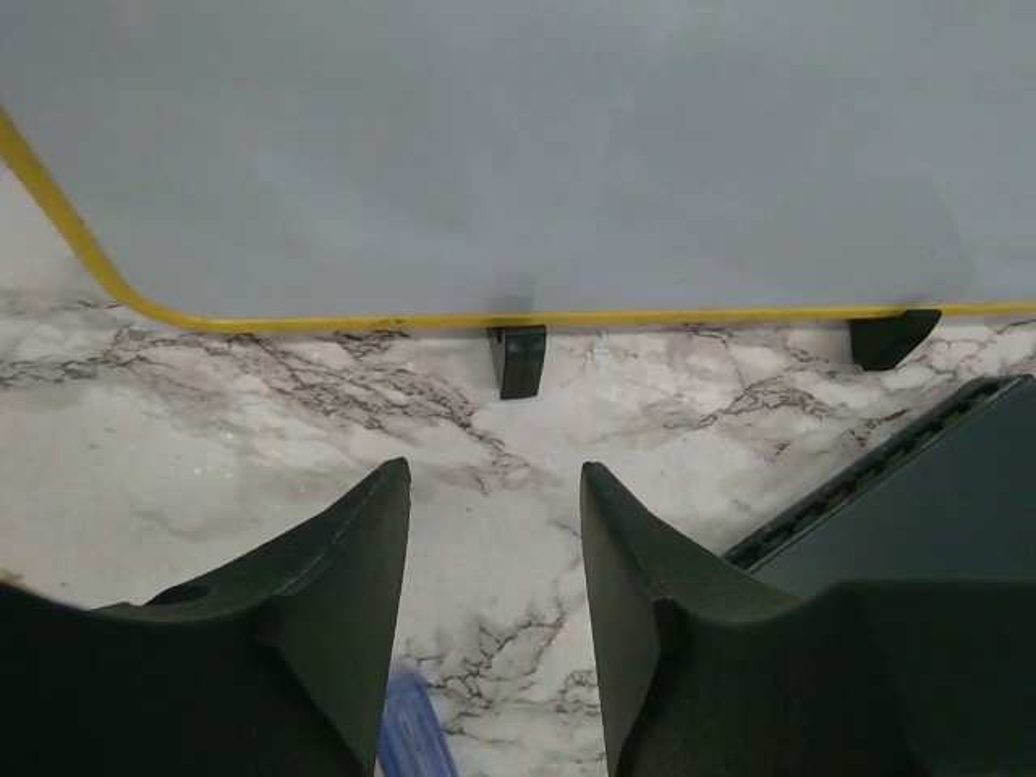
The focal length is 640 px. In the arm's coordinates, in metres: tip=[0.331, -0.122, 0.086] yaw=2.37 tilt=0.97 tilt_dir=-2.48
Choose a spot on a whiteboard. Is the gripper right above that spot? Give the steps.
Whiteboard: pixel (271, 161)
Where the gripper would land: (462, 468)
Gap right in the picture ≈ -0.050 m
Gap up in the picture ≈ 0.069 m
Picture right, in the arm's axes = (cos(yaw), sin(yaw)) = (cos(2.37), sin(2.37)) = (-0.717, 0.697)
Picture up, in the arm's axes = (-sin(yaw), cos(yaw)) = (-0.697, -0.717)
Move = gap right * picture right + gap up * picture up = -0.050 * (-0.717, 0.697) + 0.069 * (-0.697, -0.717) = (-0.012, -0.084) m
Target = tip + move = (0.331, -0.122) + (-0.012, -0.084) = (0.319, -0.206) m
Distance to move = sqrt((-0.012)^2 + (-0.084)^2) = 0.085 m
Lined up (within 0.02 m)? 0.085 >= 0.02, so no
